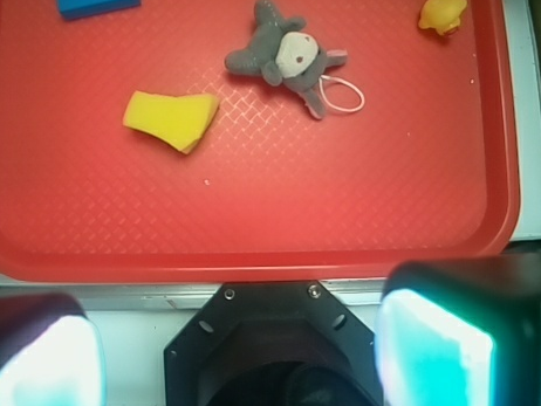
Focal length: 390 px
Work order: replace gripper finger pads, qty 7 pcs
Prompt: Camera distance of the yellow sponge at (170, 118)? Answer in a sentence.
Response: The picture puts the yellow sponge at (170, 118) at a depth of 27 cm.

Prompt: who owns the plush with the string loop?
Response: can't tell from a photo

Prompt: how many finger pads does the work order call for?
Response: It calls for 7 pcs.

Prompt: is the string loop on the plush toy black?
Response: no, it's white or pale pink

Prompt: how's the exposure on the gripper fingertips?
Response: They're blown out, with bright white and cyan-green glare.

